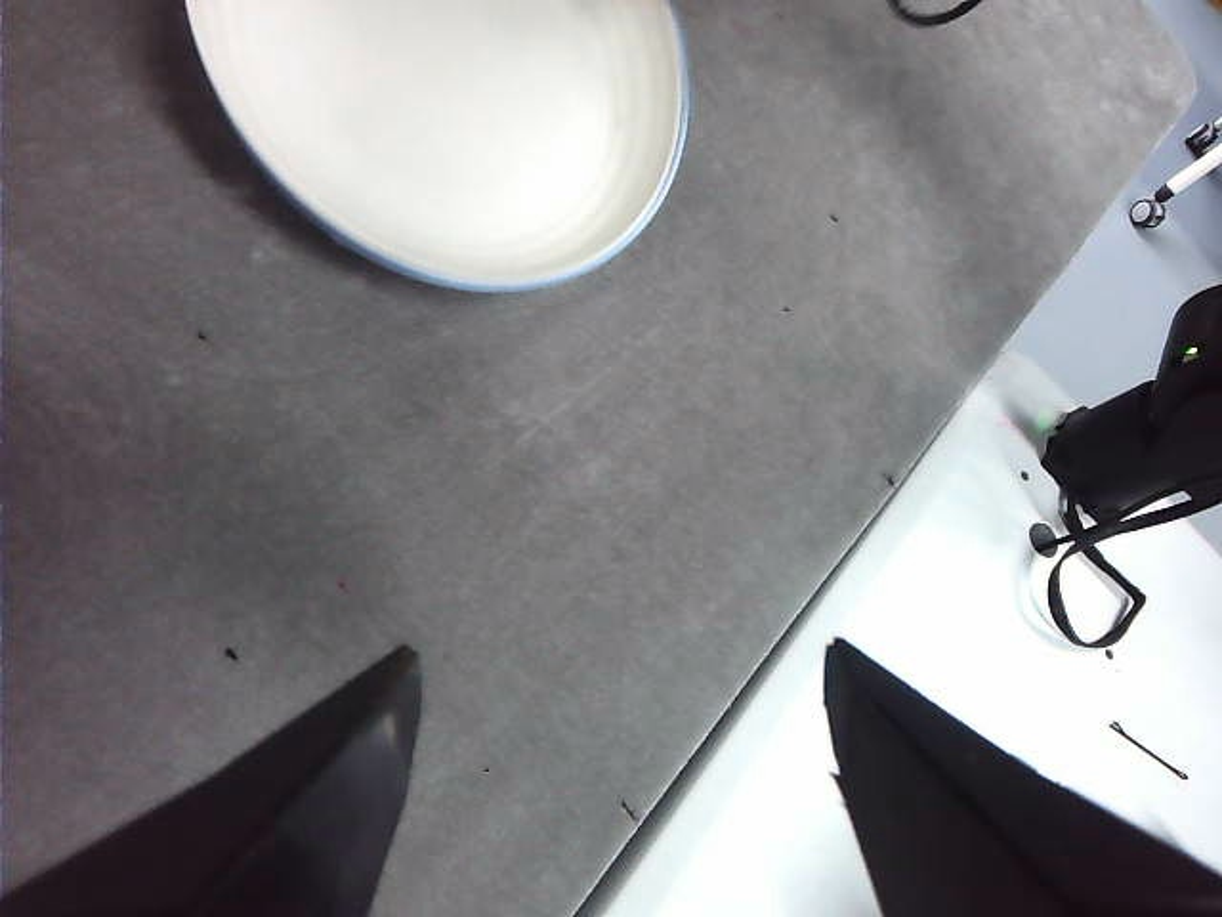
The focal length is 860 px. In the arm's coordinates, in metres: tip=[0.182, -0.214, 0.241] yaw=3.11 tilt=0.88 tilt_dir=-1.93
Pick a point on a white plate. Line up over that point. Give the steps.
White plate: at (485, 144)
Spot straight below the gripper: (405, 804)
Offset right in the image ≈ 0.004 m
Offset up in the image ≈ 0.291 m
Image right, in the arm's axes = (cos(yaw), sin(yaw)) = (cos(3.11), sin(3.11)) = (-1.000, 0.032)
Image up, in the arm's axes = (-sin(yaw), cos(yaw)) = (-0.032, -1.000)
Move = offset right × image right + offset up × image up = 0.004 × (-1.000, 0.032) + 0.291 × (-0.032, -1.000) = (-0.013, -0.291) m
Goal = tip + move = (0.182, -0.214) + (-0.013, -0.291) = (0.169, -0.505) m
Length of the move = √((-0.013)² + (-0.291)²) = 0.291 m
Lined up already (within 0.02 m)? 0.291 ≥ 0.02, so no
